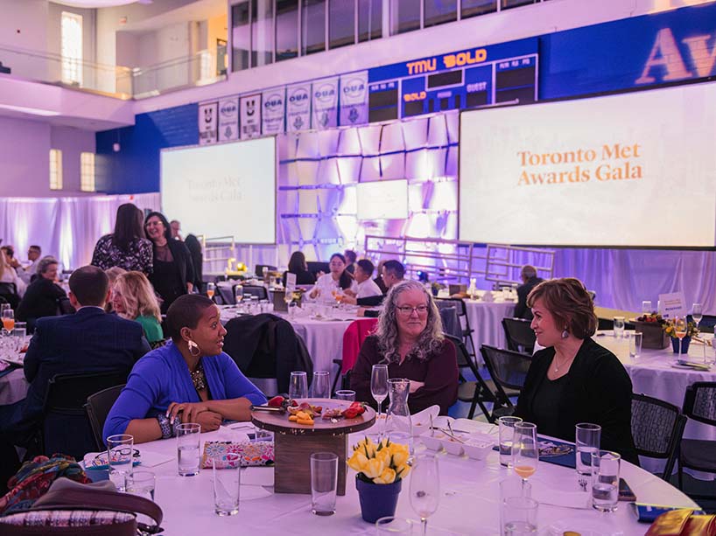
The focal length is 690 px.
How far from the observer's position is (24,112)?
17.5m

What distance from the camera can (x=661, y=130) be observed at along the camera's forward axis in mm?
9469

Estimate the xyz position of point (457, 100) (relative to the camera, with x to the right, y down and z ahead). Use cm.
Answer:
(176, -296, 1219)

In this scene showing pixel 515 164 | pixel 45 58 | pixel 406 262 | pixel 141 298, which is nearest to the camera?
pixel 141 298

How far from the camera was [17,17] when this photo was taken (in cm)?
1858

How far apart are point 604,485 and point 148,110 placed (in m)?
18.6

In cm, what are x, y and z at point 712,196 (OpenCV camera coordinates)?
(469, -95, 912)

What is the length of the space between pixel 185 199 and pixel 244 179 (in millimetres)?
2233

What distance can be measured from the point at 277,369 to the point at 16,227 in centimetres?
1657

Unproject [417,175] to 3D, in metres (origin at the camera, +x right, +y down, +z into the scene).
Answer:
(1.14, -1.76, 13.07)

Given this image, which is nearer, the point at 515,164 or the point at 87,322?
the point at 87,322

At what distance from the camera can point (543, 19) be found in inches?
437

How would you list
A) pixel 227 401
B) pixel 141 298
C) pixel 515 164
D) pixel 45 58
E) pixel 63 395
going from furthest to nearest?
pixel 45 58
pixel 515 164
pixel 141 298
pixel 63 395
pixel 227 401

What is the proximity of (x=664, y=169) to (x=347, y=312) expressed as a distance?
554cm

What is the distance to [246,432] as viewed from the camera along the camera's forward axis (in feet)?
8.13

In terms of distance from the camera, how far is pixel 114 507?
3.59 ft

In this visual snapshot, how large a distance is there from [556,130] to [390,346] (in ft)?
26.5

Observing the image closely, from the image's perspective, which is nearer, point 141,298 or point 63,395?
point 63,395

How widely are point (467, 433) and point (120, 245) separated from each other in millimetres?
4200

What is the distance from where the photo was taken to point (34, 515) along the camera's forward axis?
1.06 metres

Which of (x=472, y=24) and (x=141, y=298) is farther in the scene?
(x=472, y=24)

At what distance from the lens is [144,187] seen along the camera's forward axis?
1884cm

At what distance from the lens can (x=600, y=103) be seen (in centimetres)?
1005
